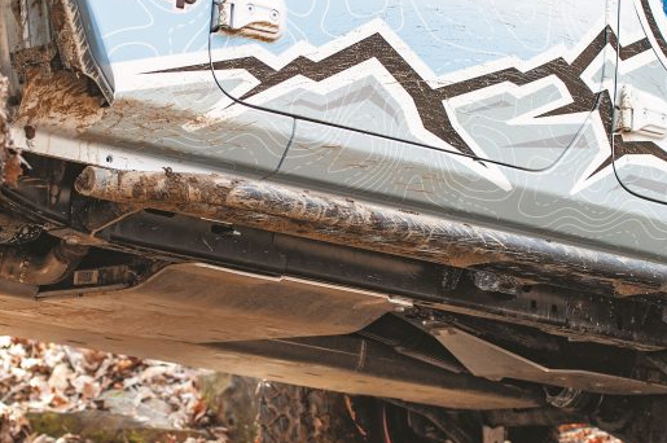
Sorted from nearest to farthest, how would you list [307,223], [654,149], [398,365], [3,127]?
[3,127]
[307,223]
[654,149]
[398,365]

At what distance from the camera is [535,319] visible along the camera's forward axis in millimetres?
3982

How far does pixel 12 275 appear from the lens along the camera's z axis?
363cm

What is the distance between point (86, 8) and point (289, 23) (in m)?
0.52

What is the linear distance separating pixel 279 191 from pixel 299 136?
15 centimetres

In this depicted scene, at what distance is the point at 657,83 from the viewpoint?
12.6 ft

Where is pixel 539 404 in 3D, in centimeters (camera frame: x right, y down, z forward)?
(76, 68, 521)

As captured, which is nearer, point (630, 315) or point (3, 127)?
point (3, 127)

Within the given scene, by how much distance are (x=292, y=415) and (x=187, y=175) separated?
2883mm

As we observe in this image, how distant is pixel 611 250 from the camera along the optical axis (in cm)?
386

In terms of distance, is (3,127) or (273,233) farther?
(273,233)

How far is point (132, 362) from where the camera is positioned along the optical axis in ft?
26.9

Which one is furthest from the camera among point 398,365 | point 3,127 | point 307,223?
point 398,365

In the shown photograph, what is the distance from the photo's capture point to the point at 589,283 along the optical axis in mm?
3833

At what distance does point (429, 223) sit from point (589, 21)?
2.48 feet

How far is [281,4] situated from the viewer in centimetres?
314

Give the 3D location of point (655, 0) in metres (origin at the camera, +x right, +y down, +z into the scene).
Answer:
(0.87, -0.60, 3.84)

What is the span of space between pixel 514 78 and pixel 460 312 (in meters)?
0.78

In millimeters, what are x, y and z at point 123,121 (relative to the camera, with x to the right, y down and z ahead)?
(-449, -215, 2975)

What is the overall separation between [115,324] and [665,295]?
5.18ft

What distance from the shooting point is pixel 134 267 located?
140 inches

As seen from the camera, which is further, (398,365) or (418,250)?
(398,365)

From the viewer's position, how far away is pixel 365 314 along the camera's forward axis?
3.88 m
